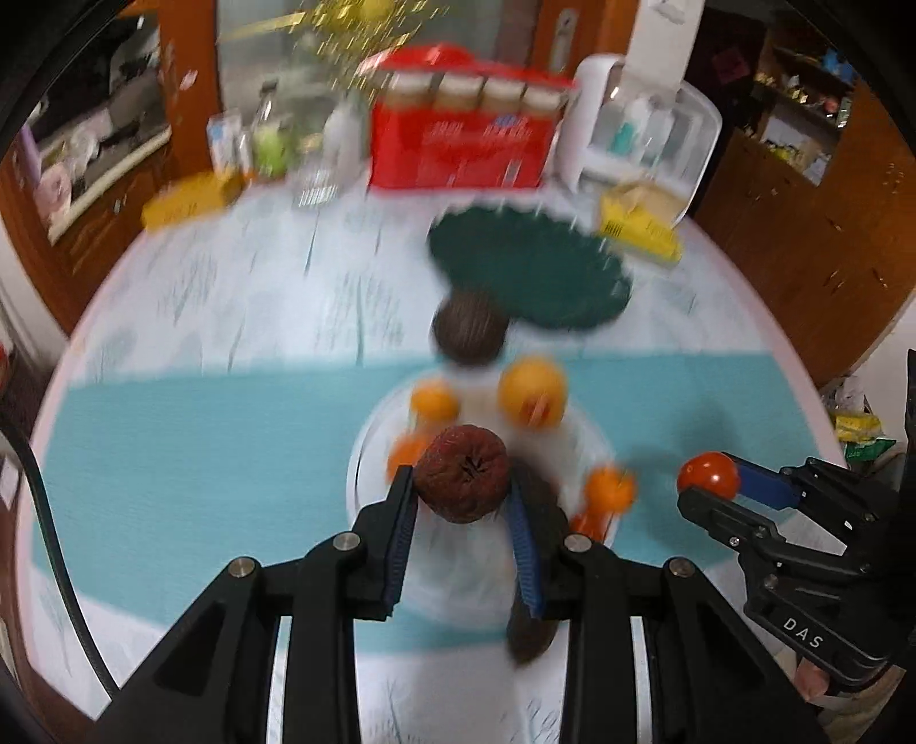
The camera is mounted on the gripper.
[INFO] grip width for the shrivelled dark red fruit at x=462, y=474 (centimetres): 2.9
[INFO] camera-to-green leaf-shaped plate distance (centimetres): 38.5
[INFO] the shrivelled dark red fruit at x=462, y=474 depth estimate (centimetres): 10.8
